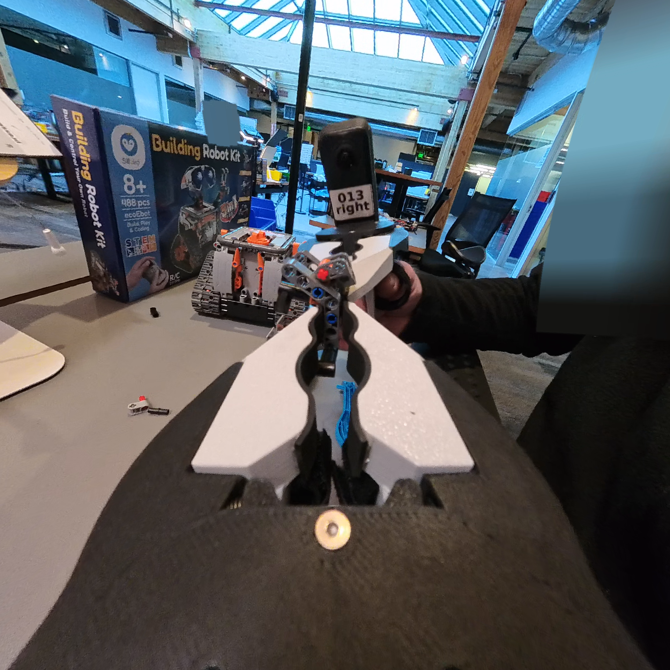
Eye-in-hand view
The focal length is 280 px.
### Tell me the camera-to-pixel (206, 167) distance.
about 0.450 m

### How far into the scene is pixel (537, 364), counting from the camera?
about 2.156 m

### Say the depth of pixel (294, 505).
about 0.205 m

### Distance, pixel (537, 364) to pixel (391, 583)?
about 2.626 m

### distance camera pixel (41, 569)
about 0.154 m

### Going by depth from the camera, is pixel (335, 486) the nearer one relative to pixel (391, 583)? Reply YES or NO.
NO

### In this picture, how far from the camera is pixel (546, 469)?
about 0.266 m

